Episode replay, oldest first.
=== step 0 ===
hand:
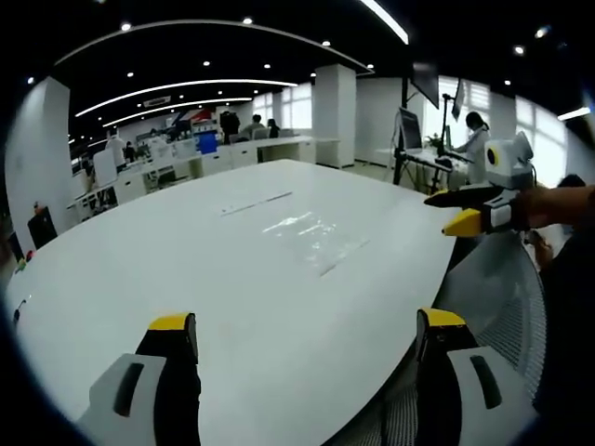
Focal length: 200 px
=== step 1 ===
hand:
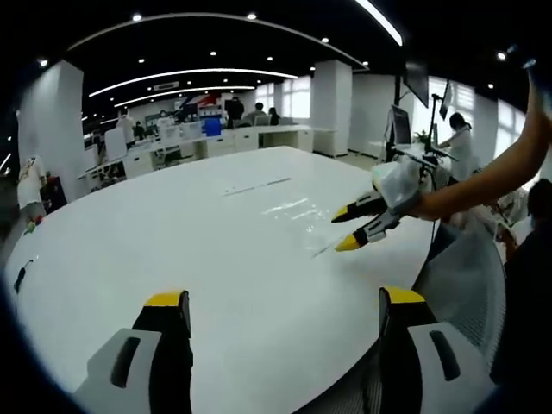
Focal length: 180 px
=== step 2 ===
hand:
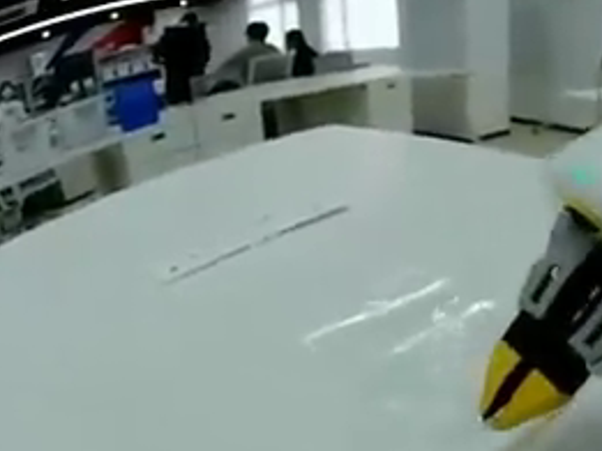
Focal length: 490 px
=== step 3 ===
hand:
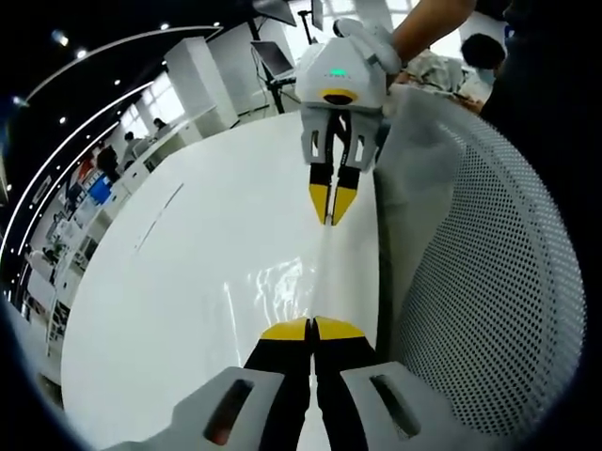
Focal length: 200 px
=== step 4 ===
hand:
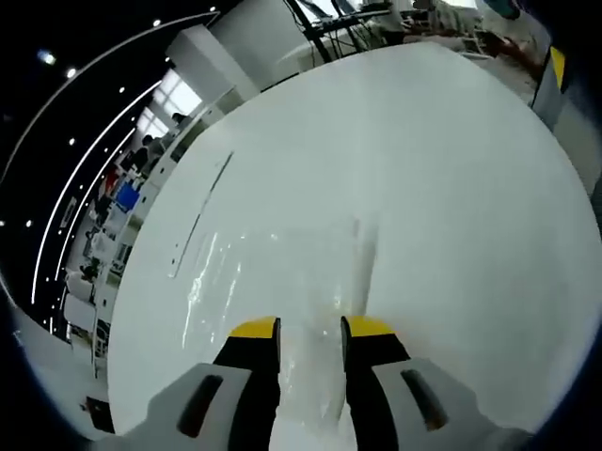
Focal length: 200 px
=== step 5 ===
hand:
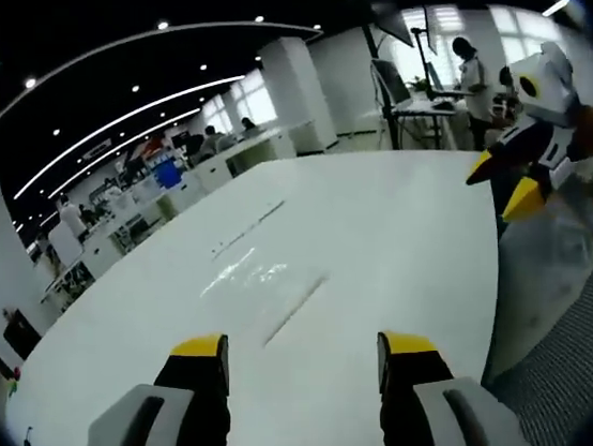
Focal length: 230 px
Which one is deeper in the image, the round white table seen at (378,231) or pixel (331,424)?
the round white table seen at (378,231)

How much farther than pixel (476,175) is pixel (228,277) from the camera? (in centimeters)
26.2 centimeters

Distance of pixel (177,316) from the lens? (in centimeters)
38.9 centimeters

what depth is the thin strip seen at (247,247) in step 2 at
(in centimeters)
64.9 centimeters

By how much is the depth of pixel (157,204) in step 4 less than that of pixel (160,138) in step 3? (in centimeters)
246.9 centimeters

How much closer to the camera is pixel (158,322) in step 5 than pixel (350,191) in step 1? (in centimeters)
26.8 centimeters

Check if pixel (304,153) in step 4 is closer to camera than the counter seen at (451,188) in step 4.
no

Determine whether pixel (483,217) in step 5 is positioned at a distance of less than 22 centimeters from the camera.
no

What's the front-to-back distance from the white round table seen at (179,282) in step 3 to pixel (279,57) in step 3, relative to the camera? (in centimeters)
49.6 centimeters

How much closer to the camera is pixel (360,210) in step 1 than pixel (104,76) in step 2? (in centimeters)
559.2 centimeters

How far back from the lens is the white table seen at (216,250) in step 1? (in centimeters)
36.8 centimeters

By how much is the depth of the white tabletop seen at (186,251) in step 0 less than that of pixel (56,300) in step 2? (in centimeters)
20.7 centimeters

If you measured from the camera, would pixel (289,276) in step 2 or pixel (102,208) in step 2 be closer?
pixel (289,276) in step 2

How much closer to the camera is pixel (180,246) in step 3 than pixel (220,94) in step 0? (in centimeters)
492.2 centimeters

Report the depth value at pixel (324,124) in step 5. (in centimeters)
466.5 centimeters

